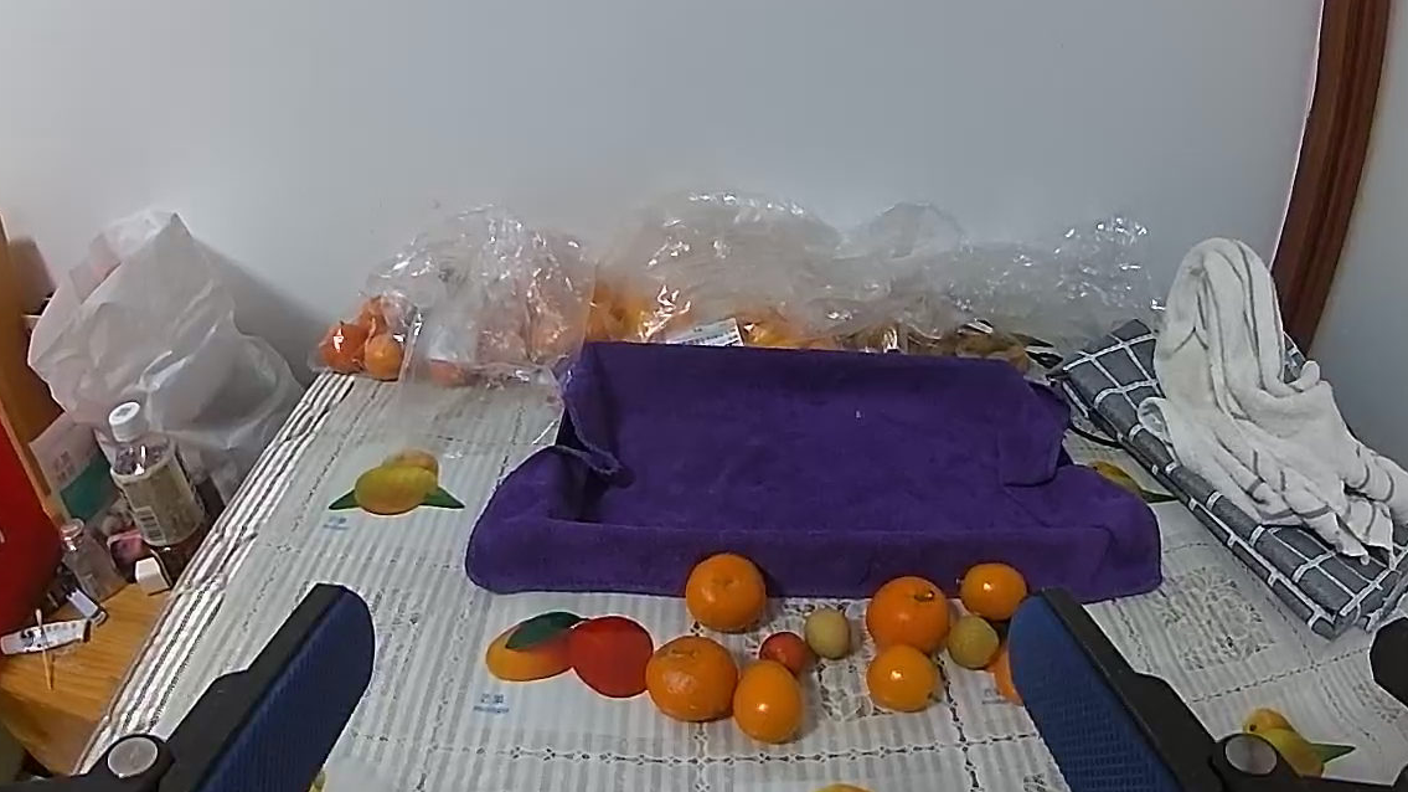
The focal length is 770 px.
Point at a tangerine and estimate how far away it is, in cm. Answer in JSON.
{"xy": [689, 680], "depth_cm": 32.1}
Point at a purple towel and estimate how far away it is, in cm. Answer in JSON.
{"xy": [854, 473], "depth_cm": 49.2}
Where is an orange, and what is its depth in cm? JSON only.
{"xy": [908, 612], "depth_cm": 35.1}
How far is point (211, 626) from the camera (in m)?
0.35
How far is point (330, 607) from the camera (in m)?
0.10
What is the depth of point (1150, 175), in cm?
62.6
